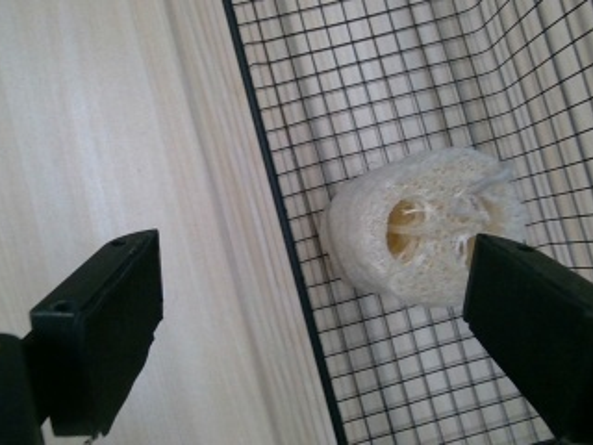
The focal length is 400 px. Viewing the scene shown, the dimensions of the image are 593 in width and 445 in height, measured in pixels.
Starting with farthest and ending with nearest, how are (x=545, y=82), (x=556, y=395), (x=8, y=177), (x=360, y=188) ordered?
(x=545, y=82) > (x=8, y=177) > (x=360, y=188) > (x=556, y=395)

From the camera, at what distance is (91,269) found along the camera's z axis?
0.244ft

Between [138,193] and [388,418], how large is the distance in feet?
0.63

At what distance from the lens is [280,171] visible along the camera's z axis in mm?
233

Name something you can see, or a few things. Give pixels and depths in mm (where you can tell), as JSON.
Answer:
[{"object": "wire basket", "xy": [475, 91]}, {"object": "loofah", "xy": [423, 227], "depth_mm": 155}]

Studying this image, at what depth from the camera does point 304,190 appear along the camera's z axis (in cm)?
23.2

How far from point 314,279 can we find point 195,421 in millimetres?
104

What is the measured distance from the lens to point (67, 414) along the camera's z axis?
0.209 ft

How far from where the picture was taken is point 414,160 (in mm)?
153

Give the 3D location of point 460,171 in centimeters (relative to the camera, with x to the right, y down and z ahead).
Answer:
(6.0, -1.9, 15.1)

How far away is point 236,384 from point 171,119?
0.16 meters

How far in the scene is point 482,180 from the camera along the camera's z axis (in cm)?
15.0

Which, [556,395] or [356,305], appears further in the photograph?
[356,305]

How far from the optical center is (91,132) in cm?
22.6

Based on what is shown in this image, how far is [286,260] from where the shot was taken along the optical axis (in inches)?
9.08

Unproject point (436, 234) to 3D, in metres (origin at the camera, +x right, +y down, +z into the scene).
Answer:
(0.052, 0.005, 0.155)

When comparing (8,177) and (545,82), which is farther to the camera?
(545,82)

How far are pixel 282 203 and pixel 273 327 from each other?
0.336ft
